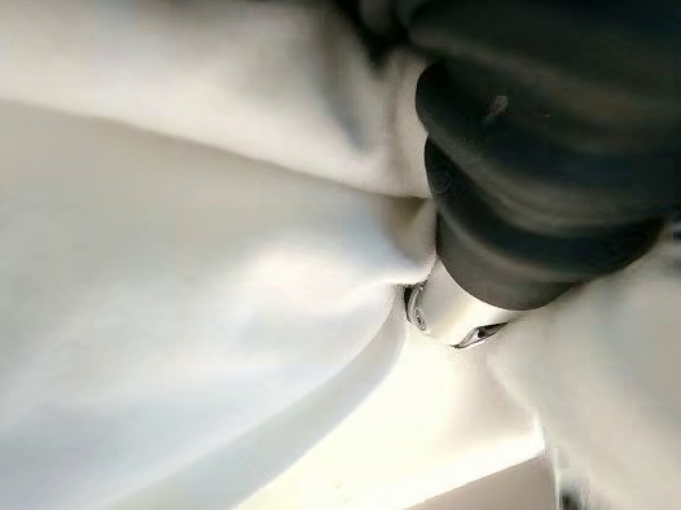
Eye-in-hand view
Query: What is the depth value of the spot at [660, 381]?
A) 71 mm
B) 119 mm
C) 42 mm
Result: A
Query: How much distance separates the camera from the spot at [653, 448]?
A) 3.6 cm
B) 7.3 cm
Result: B
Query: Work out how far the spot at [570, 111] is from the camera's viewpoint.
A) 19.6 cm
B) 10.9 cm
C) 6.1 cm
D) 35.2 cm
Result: C
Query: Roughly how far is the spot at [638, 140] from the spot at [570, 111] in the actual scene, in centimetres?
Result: 1.1 cm
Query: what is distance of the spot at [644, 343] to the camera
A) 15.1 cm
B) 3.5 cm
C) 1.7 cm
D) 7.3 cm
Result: D
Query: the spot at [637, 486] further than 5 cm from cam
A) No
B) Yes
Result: B
